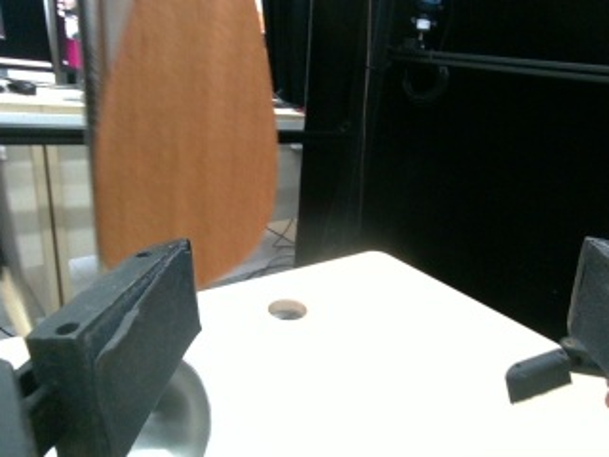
Q1. What's the distance from my viewpoint to pixel (558, 50)?
1: 99.9 centimeters
2: 162.3 centimeters
A1. 1

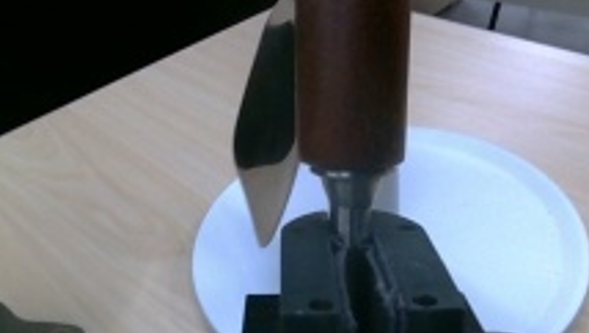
Q2. What's the distance from my viewpoint to the wooden handle seen at (356, 34)?
1: 4.8 centimeters
2: 2.4 centimeters
3: 9.4 centimeters
4: 1.2 centimeters
A2. 3

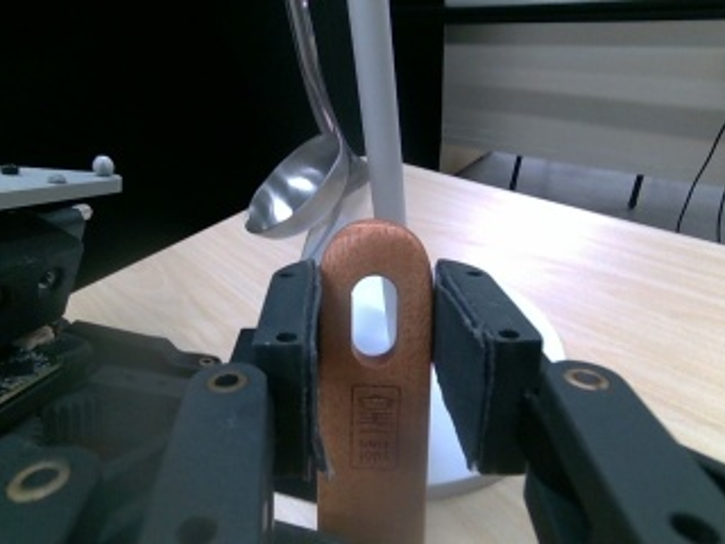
Q3. What's the distance from my viewpoint to pixel (1, 415)?
1: 5.7 centimeters
2: 11.3 centimeters
A3. 2

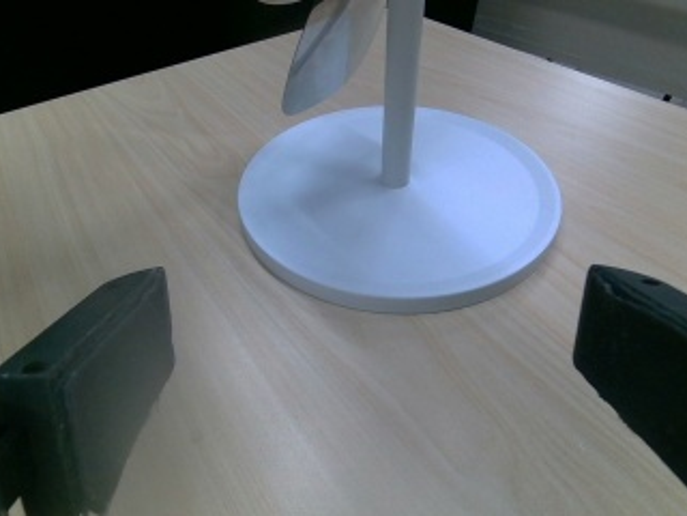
Q4. What's the distance from my viewpoint to the shiny metal blade seen at (329, 54)?
1: 46.2 centimeters
2: 26.9 centimeters
A4. 2

